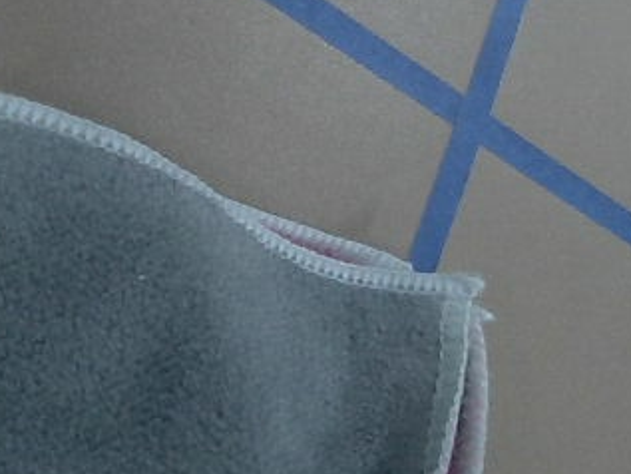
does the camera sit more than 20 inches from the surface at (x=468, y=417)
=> no
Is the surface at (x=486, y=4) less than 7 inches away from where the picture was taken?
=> no
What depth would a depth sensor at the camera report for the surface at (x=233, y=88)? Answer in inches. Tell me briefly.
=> Its depth is about 8.9 inches.
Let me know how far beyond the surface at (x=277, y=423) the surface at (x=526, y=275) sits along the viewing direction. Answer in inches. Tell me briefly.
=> The surface at (x=526, y=275) sits 2.5 inches further back.
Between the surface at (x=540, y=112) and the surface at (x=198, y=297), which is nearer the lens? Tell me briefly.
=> the surface at (x=198, y=297)
